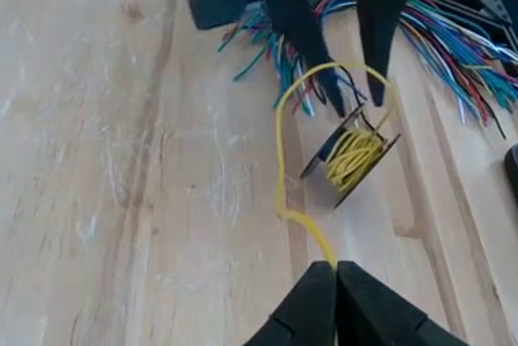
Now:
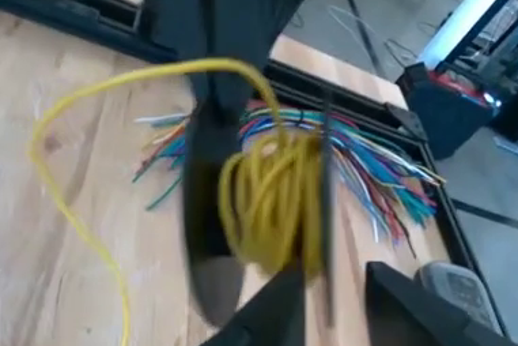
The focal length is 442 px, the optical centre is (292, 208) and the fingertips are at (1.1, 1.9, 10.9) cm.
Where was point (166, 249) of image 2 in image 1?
[257, 118]
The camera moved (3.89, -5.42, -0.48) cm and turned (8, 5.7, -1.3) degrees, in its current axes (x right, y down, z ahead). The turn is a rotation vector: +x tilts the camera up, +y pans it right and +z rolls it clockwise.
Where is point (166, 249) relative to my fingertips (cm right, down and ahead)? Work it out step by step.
Match in image 1: (257, 118)
Lens distortion: small
With the camera's turn undone = (257, 118) rotated by (-8, -5.7, 1.3) degrees = (215, 179)
Parallax in y = 179 - 249 = -70 px
Pixels from centre = 179 - 208 = -29 px
Depth = (focal length × move down - pixels from centre × move ahead) / parallax = (442 × (-5.42) - (-29) × (-0.48)) / (-70) = (-2395.64 - 13.92) / (-70) = -2409.56 / (-70) = 34.4 cm
Right of the camera = (x - centre x) × depth / focal length = (166 - 292) × 34.4 / 442 = -9.8 cm
Down from the camera = (y - centre y) × depth / focal length = (249 - 208) × 34.4 / 442 = 3.2 cm
From the fingertips = (right, down, depth) - fingertips = (-9.8, 3.2, 34.4) - (1.1, 1.9, 10.9) = (-10.9, 1.3, 23.5) cm
Would the fingertips close on that exact spot? no
